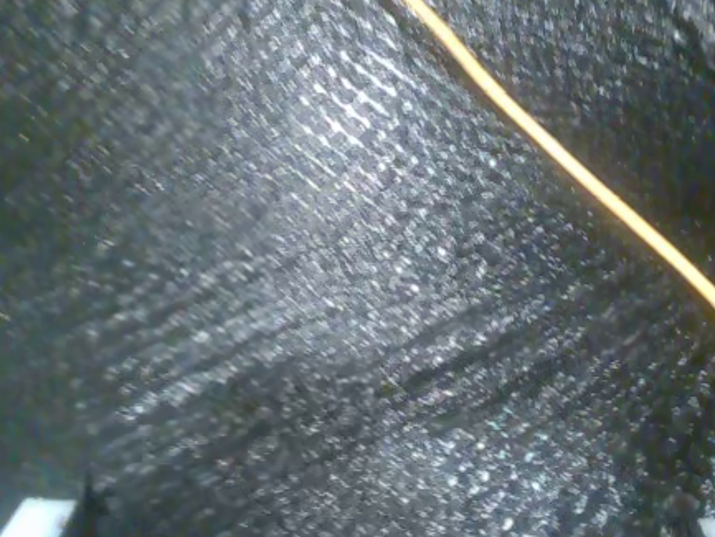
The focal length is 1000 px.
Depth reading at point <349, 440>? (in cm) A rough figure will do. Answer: about 40 centimeters
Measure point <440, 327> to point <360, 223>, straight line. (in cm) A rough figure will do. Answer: about 6 centimeters
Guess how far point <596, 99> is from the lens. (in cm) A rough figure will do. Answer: about 44 centimeters
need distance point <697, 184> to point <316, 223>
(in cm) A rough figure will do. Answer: about 16 centimeters
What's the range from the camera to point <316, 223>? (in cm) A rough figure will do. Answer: about 42 centimeters
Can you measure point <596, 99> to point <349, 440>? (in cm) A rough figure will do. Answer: about 18 centimeters
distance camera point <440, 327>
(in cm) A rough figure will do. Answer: about 41 centimeters
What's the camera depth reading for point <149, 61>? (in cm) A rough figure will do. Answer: about 44 centimeters
